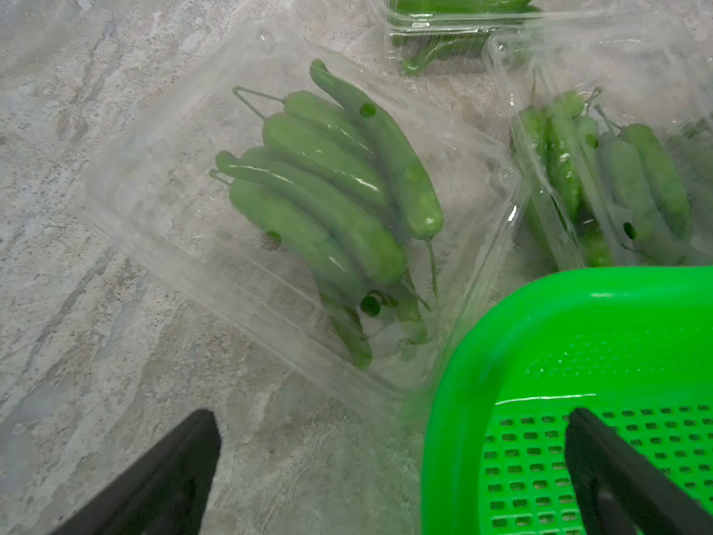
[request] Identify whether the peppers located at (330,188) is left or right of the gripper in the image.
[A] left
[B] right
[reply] A
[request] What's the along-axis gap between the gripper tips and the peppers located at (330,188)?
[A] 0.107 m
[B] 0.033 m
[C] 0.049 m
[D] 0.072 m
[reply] A
